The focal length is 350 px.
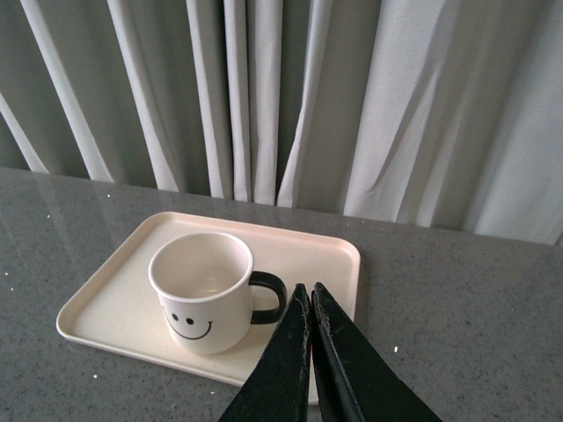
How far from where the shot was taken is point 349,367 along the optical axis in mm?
67

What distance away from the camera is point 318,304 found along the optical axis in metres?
0.09

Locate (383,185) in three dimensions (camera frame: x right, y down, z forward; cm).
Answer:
(14.1, -4.0, 48.2)

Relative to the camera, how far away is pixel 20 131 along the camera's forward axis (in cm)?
59.4

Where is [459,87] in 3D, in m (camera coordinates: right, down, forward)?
(0.199, -0.143, 0.389)

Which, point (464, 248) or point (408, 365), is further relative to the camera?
point (464, 248)

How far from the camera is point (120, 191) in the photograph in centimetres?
60.2

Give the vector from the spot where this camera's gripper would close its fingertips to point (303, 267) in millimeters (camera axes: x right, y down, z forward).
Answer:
(20, 44, 344)

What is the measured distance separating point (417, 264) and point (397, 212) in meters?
0.09

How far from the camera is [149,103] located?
1.624 ft

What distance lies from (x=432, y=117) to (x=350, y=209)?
0.18 m

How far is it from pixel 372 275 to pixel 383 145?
0.538 ft

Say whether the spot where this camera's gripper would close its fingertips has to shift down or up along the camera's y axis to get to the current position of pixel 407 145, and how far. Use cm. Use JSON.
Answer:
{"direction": "up", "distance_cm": 10.9}

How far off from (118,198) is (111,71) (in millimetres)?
198

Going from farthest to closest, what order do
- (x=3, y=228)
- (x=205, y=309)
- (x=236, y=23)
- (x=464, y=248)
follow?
(x=3, y=228) → (x=464, y=248) → (x=236, y=23) → (x=205, y=309)

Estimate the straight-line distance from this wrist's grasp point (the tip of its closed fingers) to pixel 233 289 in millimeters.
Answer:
204

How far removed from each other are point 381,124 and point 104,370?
40.0 cm

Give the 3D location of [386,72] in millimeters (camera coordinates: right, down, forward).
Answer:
(118, -160, 391)

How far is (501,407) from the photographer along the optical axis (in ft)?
0.99

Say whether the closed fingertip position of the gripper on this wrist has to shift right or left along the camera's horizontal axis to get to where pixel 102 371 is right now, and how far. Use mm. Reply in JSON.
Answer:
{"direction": "left", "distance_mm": 177}

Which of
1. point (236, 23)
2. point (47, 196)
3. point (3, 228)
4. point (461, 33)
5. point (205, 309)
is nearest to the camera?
point (205, 309)

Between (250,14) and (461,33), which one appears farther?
(250,14)

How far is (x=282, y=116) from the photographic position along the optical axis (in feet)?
1.56

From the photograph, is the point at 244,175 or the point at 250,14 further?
the point at 244,175

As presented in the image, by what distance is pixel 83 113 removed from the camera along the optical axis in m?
0.53

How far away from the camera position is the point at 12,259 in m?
0.46

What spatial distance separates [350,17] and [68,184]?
0.54m
